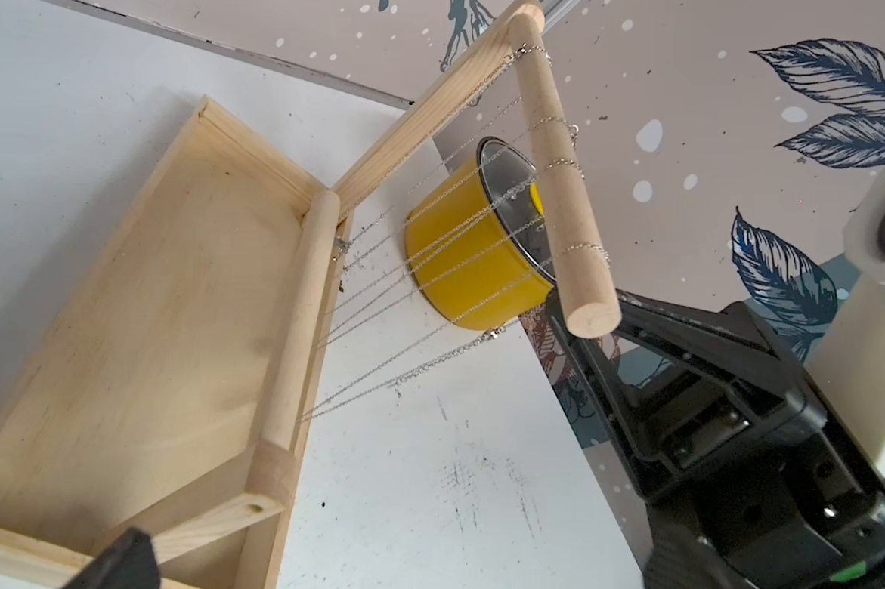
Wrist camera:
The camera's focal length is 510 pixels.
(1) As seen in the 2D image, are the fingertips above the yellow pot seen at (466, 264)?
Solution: no
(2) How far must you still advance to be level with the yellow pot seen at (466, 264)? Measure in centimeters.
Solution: 37.6 cm
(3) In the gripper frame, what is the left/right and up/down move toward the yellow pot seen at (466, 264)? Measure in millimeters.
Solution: right: 65 mm and down: 136 mm
